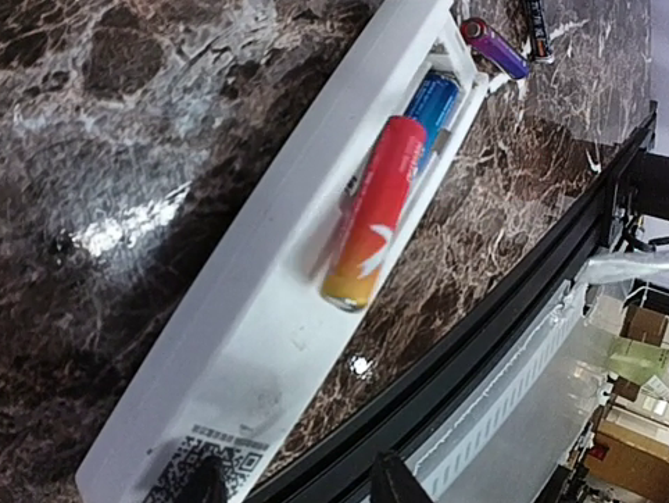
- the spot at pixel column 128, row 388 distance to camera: 3.6 inches.
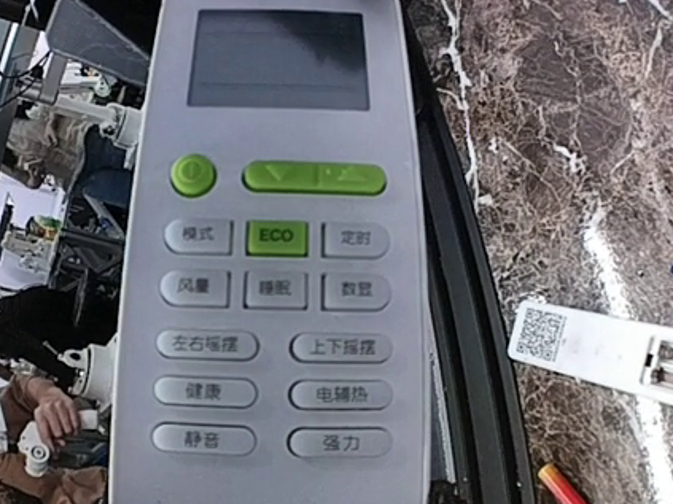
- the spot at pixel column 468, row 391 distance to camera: 13.5 inches.
